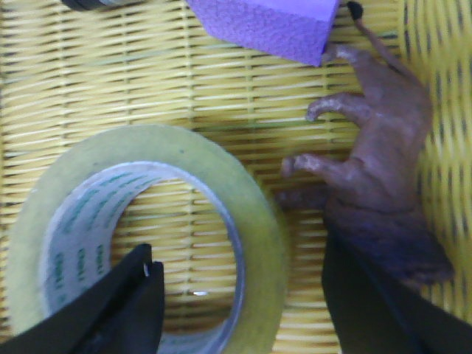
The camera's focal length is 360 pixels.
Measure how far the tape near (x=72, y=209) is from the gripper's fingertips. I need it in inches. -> About 2.9 inches.
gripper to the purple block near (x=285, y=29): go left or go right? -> It's right for the purple block near (x=285, y=29).
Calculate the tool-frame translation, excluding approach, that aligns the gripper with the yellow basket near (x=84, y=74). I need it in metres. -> Go 0.087 metres to the left and 0.049 metres up.
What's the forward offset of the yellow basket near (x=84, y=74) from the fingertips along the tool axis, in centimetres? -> Estimated 11.0 centimetres.
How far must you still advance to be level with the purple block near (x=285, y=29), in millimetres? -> 59 millimetres along the approach axis.
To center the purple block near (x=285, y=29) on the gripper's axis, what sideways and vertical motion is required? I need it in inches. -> Aligning the claw with the purple block near (x=285, y=29) in the gripper frame takes 0.7 inches to the right and 2.8 inches up.
